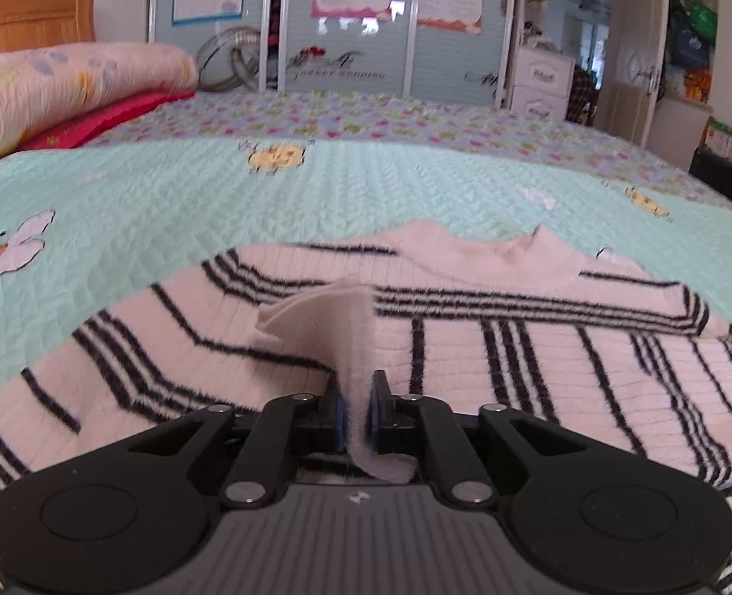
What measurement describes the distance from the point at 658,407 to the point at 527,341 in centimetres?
8.2

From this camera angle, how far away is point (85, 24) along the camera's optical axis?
33.40 inches

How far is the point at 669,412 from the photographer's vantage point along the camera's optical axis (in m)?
0.144

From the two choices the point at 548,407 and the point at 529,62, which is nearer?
the point at 548,407

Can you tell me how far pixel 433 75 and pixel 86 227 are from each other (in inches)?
79.44

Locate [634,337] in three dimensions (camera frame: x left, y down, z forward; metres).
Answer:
(-0.162, 0.025, 0.191)

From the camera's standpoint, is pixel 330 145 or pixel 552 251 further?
pixel 330 145

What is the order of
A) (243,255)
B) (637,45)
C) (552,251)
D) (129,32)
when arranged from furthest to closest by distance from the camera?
(637,45), (129,32), (552,251), (243,255)

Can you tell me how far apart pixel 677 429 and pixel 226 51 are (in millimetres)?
2251

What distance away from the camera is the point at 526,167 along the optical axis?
0.529 m

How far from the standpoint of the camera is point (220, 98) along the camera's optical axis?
980 millimetres

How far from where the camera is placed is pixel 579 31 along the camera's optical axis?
6.684 feet

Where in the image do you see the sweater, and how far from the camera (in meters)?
[514,364], 0.171 meters

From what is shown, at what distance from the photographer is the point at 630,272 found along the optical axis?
258 millimetres

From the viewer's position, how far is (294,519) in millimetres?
51

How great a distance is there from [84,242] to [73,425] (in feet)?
0.668

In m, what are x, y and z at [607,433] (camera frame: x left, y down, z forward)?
(-0.106, 0.060, 0.138)

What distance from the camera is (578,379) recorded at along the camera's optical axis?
0.538 feet
